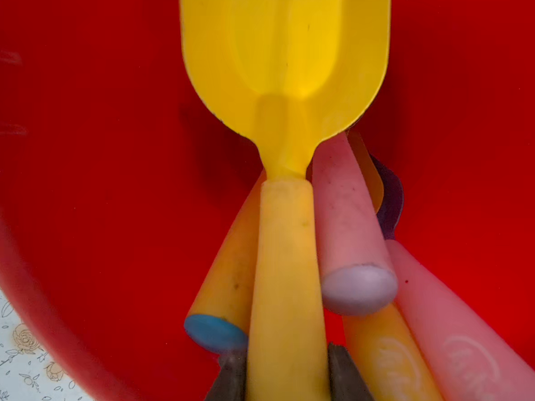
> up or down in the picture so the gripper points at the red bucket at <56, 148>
up
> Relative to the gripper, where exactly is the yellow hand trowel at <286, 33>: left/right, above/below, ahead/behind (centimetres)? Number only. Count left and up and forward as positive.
(-0.1, 8.5, 5.6)
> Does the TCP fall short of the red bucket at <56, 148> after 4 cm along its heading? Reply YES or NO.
NO
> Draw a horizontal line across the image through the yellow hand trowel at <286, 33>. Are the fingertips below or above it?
below
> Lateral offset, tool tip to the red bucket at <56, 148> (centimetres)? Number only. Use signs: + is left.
7.2
